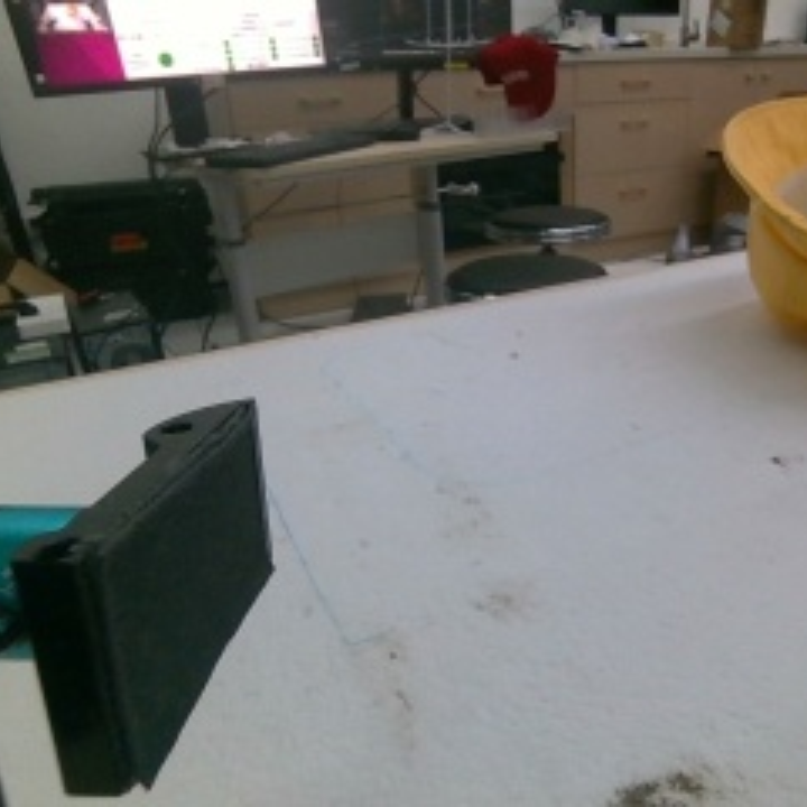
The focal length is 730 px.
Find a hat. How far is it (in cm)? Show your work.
Position in the image: (516, 58)
Edge pixels: (505, 88), (550, 48)
Size in the image = √((550 − 505)² + (88 − 48)²) = 60 px
Real size ≈ 13.6 cm
Depth = focal length × real size / size in the image = 730 × 13.6 / 60 = 165.5 cm
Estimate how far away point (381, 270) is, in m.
2.06
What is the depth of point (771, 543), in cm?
22.6
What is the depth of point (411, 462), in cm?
28.5
